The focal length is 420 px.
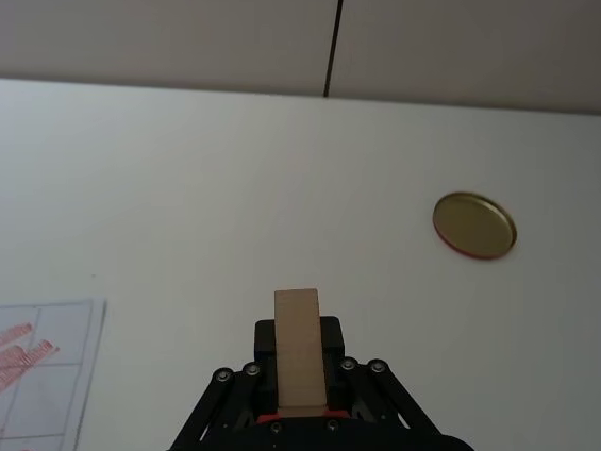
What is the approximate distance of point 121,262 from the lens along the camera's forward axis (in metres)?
0.295

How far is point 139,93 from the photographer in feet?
1.339

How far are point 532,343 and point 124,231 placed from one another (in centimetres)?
30.5

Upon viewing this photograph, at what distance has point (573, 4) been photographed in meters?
0.398

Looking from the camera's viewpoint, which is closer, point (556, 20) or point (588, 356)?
point (588, 356)

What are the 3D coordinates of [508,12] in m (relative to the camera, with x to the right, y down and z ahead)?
(0.199, -0.204, 0.399)

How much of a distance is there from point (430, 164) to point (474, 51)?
13.9cm

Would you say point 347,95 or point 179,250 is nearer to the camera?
point 179,250

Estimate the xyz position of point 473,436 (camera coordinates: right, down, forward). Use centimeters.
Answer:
(10.5, 12.8, 25.4)

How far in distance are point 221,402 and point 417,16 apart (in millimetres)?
391

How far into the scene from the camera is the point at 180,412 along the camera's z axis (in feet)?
0.810

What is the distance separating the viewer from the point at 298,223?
12.98 inches

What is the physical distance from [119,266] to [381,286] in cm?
18.8

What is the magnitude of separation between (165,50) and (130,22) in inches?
1.51

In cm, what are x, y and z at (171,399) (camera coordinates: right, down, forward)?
(-7.8, 10.5, 24.9)

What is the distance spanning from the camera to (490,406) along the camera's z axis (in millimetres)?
267

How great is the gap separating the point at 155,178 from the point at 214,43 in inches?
6.15

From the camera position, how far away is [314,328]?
157 mm

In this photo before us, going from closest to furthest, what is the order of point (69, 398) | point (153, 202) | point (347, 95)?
point (69, 398) → point (153, 202) → point (347, 95)

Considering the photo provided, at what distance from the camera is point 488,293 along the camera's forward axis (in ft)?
1.033

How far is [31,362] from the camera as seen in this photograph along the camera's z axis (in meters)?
0.251

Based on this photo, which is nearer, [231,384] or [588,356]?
[231,384]

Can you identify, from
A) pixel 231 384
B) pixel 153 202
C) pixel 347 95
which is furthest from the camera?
pixel 347 95
